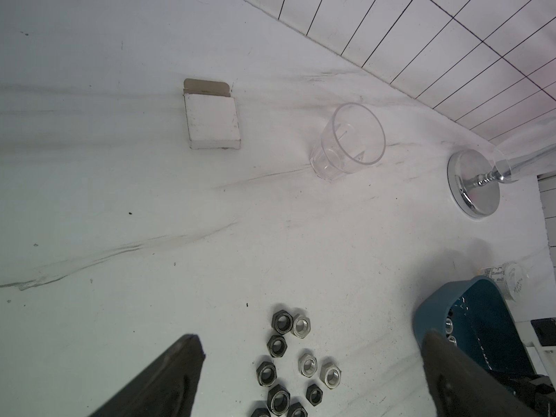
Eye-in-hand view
in gripper frame, up/down to the black nut @ x=278, y=394? Offset is 8.3 inches down.
Do I correct left or right to get aligned with the black nut @ x=278, y=394? Left, that's it.
how far do the fingers have to go forward to get to the black nut @ x=278, y=394 The black nut @ x=278, y=394 is 3.4 inches ahead.
